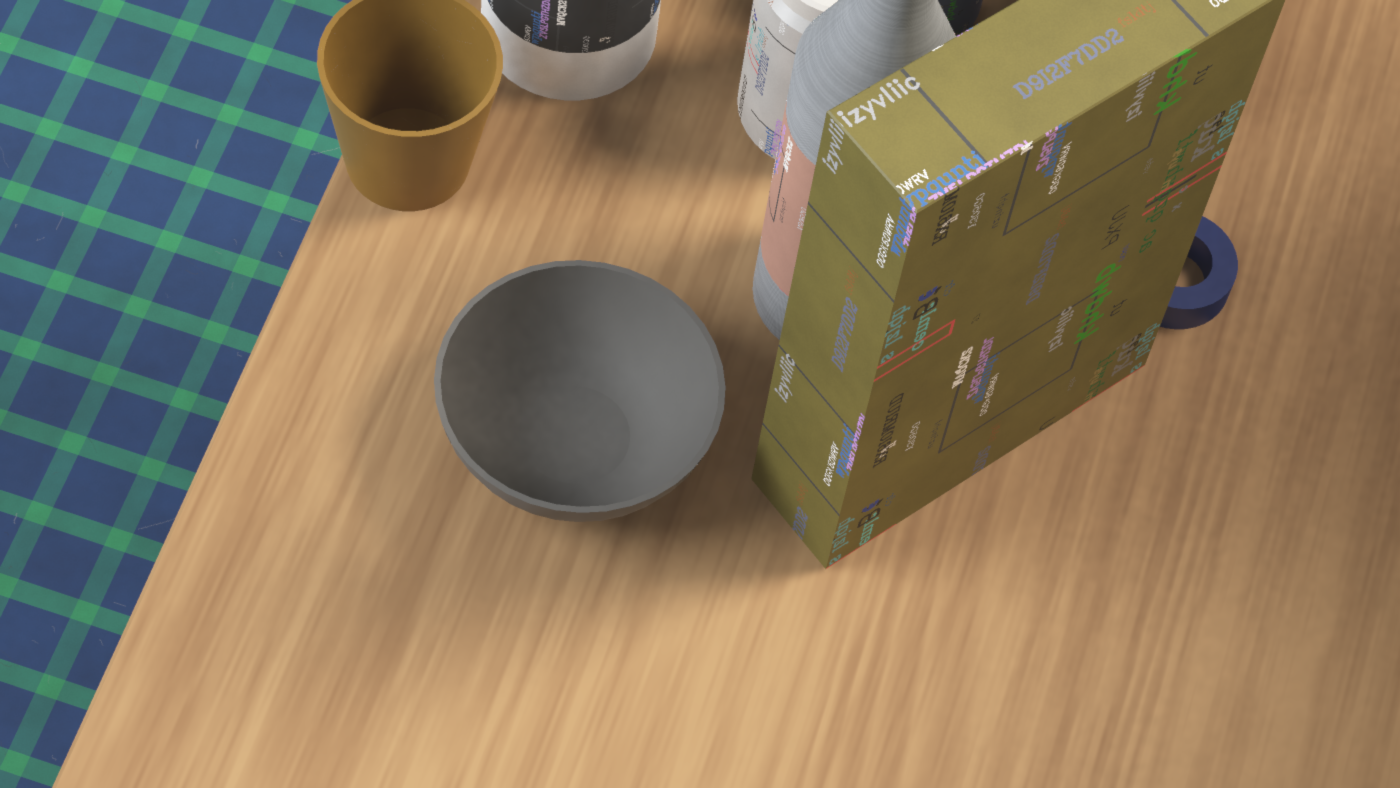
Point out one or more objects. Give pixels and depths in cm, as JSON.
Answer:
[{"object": "box", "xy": [993, 247], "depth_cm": 143.5}, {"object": "cup", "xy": [409, 90], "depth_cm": 170.8}]

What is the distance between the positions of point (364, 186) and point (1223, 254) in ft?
1.360

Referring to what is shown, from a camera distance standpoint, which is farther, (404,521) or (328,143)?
(328,143)

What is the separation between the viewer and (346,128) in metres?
1.633

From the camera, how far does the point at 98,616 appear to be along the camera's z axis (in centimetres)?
229.0

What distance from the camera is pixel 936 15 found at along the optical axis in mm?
1489

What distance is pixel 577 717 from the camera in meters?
1.568

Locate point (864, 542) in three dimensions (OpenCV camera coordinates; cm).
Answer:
(7.6, 6.8, 162.0)

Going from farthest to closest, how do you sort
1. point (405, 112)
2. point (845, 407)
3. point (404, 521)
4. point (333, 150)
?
1. point (333, 150)
2. point (405, 112)
3. point (404, 521)
4. point (845, 407)

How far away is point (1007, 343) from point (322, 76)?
0.345 metres

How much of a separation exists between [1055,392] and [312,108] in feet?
3.273

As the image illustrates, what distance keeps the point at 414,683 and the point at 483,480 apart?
96 millimetres

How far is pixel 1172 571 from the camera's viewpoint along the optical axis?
1.630 metres

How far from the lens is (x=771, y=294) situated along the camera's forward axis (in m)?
1.654

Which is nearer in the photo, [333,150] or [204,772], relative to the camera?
[204,772]

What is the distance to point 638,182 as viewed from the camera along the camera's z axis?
5.619 ft

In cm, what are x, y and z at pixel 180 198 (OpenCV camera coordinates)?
(-36.2, -13.6, 245.5)

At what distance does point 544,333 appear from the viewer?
164.5cm
